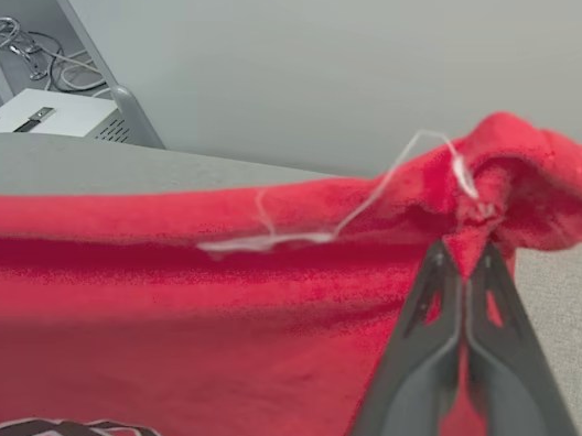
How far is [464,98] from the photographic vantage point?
0.593 m

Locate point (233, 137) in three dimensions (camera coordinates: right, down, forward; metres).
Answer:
(-0.087, -0.129, 0.920)

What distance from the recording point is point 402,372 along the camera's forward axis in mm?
72

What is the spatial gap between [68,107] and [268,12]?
2.070ft

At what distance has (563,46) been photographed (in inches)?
18.79

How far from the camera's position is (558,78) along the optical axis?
1.654 feet

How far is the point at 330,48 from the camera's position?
2.159 ft

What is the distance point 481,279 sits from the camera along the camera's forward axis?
0.088 meters

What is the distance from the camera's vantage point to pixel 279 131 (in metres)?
0.840

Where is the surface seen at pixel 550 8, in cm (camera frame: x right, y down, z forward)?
(23.6, -19.7, 45.8)

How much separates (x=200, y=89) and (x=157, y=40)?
88mm

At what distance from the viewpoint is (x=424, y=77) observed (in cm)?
60.3

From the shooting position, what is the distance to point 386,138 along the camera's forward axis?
0.715m

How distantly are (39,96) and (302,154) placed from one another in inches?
25.84

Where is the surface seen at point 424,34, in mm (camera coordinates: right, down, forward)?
(140, -197, 563)
